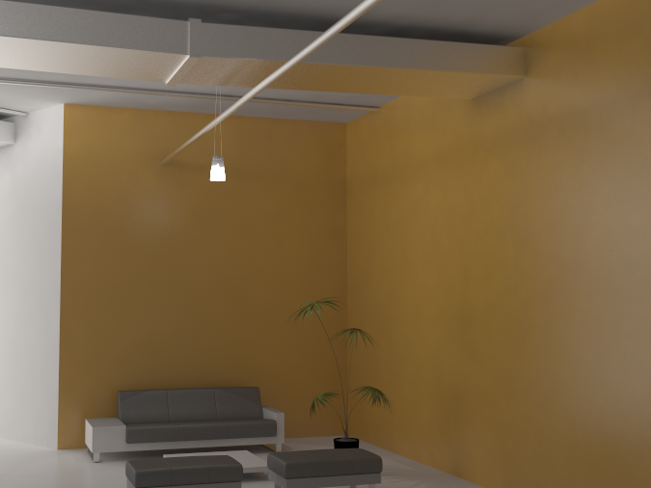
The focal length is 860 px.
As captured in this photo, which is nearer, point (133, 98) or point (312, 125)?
point (133, 98)

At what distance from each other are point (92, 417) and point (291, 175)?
14.1ft

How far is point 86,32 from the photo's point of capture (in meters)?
6.89

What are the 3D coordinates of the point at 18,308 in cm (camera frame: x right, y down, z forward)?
(-421, 88, 1146)

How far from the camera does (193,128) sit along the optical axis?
1167 cm

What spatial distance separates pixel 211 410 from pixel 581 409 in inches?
200

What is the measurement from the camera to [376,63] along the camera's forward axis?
787 centimetres

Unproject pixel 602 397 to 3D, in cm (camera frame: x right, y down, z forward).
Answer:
(231, 129, 738)

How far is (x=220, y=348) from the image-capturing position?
38.2 ft

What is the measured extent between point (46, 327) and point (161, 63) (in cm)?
500

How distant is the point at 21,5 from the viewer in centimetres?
671

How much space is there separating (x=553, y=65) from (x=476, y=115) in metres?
1.32

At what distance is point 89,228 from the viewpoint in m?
11.1

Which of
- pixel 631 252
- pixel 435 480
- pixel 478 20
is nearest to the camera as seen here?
pixel 631 252

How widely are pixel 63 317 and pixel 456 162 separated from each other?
5337mm

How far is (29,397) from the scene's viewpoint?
1120 centimetres

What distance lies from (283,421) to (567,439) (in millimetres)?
4076

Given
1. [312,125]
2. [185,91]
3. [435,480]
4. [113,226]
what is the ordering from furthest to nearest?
[312,125] > [113,226] > [185,91] > [435,480]

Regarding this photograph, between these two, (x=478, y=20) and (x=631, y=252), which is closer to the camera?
(x=631, y=252)

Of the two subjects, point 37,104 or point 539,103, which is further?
point 37,104

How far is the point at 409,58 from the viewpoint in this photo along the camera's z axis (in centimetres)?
800

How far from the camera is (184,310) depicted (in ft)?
37.7

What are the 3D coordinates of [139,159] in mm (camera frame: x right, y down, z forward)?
(-2508, -1138, 11366)
